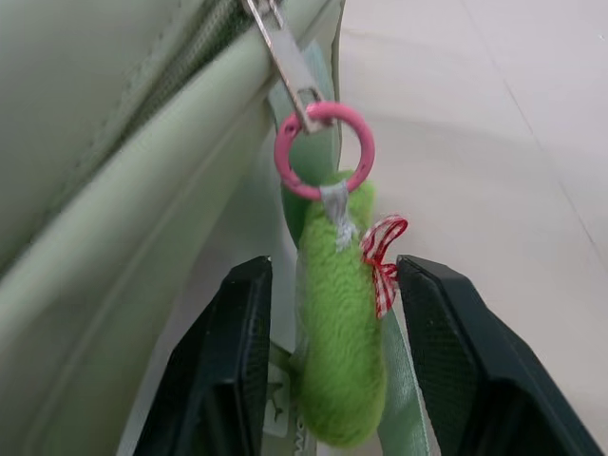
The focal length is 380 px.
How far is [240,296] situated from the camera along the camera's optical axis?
2.93 inches

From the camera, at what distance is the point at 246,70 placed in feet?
0.219

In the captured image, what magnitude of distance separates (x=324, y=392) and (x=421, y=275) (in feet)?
0.111

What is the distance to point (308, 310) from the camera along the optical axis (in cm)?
9.0

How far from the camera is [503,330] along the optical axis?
2.57 inches

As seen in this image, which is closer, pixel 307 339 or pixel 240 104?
pixel 240 104

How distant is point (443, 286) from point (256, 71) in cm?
5.5

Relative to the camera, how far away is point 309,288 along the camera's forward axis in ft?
0.299

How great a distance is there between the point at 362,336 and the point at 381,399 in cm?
1.6

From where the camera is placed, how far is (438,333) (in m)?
0.072

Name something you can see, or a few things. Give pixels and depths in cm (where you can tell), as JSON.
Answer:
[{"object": "pink ring", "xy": [323, 153]}, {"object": "green plush keychain", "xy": [337, 371], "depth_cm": 8.3}]

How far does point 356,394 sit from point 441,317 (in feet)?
0.089

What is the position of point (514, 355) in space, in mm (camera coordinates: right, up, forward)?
(36, -21, 61)

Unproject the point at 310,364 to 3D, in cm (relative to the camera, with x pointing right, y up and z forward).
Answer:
(0.3, -3.1, 8.5)

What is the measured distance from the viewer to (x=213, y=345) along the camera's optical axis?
0.206ft

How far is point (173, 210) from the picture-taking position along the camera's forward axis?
66 millimetres
